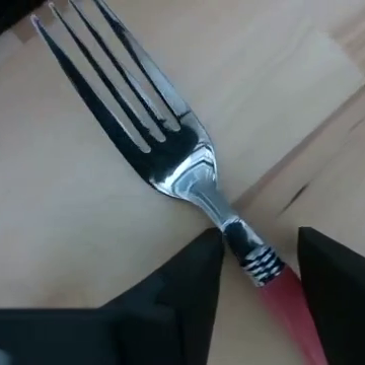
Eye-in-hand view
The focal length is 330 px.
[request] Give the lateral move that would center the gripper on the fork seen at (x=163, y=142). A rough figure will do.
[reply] left 3 centimeters
